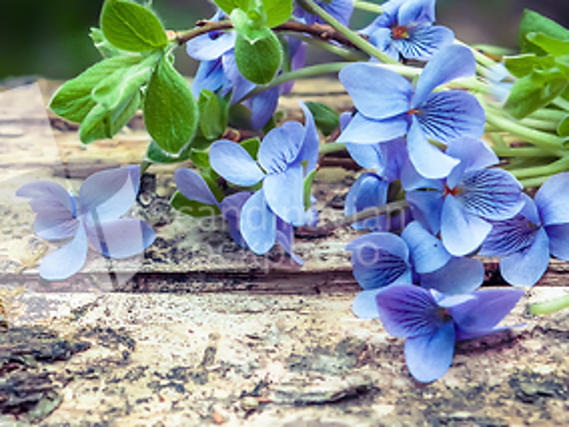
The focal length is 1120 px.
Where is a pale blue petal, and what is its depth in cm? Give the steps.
Position in the image: (485, 307)
Edges: (455, 321), (523, 293)
Apparent span = sqrt((523 - 455)^2 + (321 - 293)^2) = 74 px
Actual span: about 1.1 cm
Distance from the camera = focal length * actual span / apparent span = 1120 * 1.1 / 74 = 16.6 cm
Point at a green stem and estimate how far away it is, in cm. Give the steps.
Position in the image: (299, 75)
Edges: (243, 97), (349, 63)
Apparent span = sqrt((349 - 243)^2 + (97 - 63)^2) = 111 px
Actual span: about 2.0 cm
Distance from the camera = focal length * actual span / apparent span = 1120 * 2.0 / 111 = 20.2 cm
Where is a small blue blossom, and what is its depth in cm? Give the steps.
Position in the image: (439, 323)
Edges: (389, 333), (521, 295)
Apparent span = sqrt((521 - 389)^2 + (333 - 295)^2) = 137 px
Actual span: about 2.1 cm
Distance from the camera = focal length * actual span / apparent span = 1120 * 2.1 / 137 = 17.2 cm
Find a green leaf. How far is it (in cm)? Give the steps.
Position in the image: (169, 109)
Edges: (165, 57), (175, 153)
Apparent span = sqrt((175 - 165)^2 + (153 - 57)^2) = 97 px
Actual span: about 1.5 cm
Distance from the camera = focal length * actual span / apparent span = 1120 * 1.5 / 97 = 17.3 cm
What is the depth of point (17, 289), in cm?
19.1
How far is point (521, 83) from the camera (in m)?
0.16
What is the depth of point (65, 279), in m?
0.19
